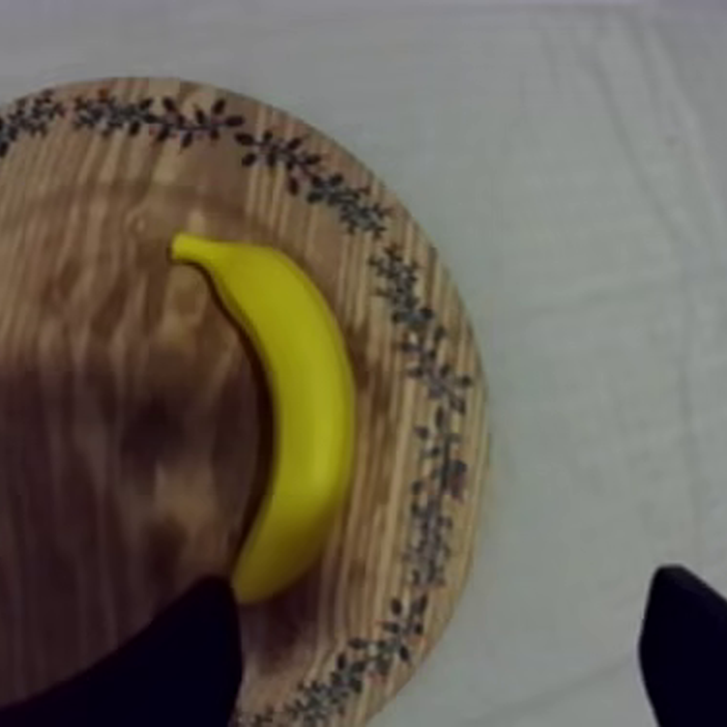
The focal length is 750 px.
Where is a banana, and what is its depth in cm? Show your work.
Location: (275, 304)
Edge pixels: (249, 243), (308, 566)
Apparent span = √((308 − 249)² + (566 − 243)²) = 328 px
Physical span ≈ 13.8 cm
Depth = focal length × physical span / apparent span = 750 × 13.8 / 328 = 31.6 cm
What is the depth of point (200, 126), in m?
0.32
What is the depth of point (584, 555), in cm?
34.6
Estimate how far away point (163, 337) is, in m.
0.31
